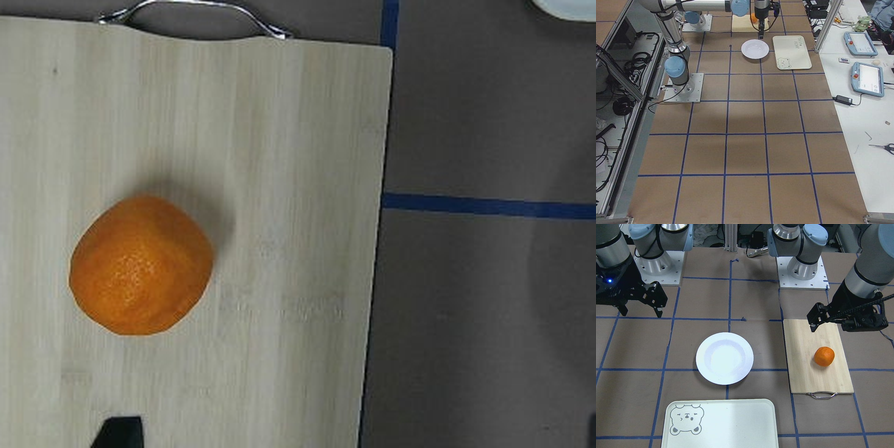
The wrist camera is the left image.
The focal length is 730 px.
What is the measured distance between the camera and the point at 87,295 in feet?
1.284

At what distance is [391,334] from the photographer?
1.558ft

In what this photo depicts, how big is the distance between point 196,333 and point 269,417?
0.241 feet

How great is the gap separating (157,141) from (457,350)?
0.767 feet

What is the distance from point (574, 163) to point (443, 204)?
0.086 meters

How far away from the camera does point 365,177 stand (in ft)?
1.470

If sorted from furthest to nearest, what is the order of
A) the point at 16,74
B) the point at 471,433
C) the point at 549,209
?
1. the point at 471,433
2. the point at 549,209
3. the point at 16,74

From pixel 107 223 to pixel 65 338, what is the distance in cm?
10.6

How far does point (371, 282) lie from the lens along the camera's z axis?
1.516 ft

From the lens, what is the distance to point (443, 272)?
467 millimetres

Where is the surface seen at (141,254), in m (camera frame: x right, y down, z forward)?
(-0.082, 0.016, 0.384)

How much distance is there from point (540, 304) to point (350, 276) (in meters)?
0.125

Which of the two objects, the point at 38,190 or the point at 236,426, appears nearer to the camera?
the point at 38,190

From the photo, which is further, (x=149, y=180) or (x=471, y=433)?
(x=471, y=433)

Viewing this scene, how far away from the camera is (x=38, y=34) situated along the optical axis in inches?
16.79

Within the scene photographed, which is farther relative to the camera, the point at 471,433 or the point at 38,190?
the point at 471,433

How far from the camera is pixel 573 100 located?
0.445m

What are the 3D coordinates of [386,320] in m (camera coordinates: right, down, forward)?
(0.057, 0.062, 0.473)

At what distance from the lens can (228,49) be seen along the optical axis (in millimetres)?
431

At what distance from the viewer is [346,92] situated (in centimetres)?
43.8

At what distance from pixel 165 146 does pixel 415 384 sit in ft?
0.731

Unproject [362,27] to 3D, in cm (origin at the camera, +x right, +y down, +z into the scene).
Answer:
(3.9, -12.0, 43.5)

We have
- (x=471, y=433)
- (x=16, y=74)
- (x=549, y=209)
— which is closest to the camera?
(x=16, y=74)
